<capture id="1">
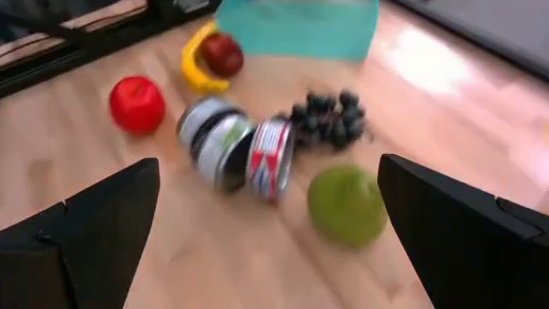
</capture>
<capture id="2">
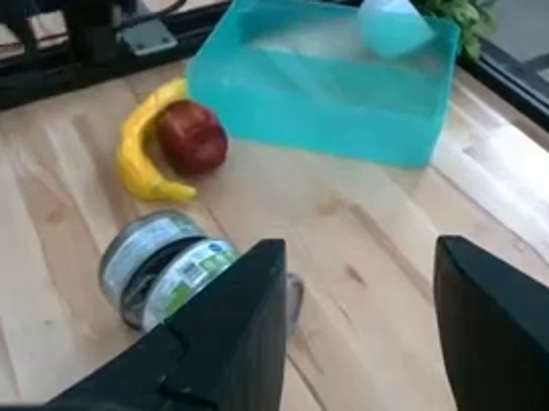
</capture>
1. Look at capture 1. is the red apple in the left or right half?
left
